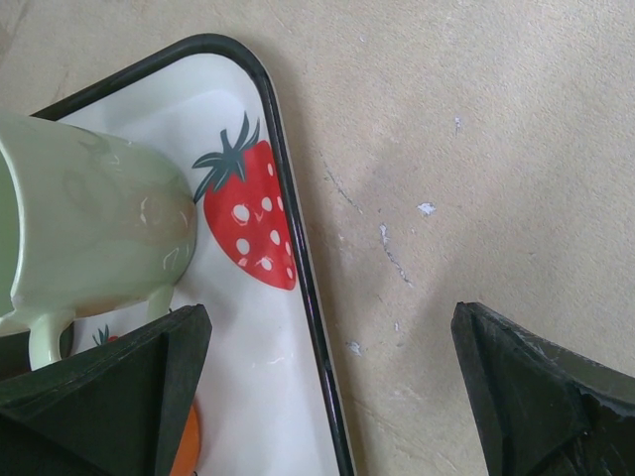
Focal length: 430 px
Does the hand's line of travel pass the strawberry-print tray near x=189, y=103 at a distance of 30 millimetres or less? No
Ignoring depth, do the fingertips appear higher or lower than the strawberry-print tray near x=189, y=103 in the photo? Lower
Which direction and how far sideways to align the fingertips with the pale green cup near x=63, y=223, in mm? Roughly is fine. 95 left
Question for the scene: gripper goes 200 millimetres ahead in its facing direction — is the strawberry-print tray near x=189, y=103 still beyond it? No
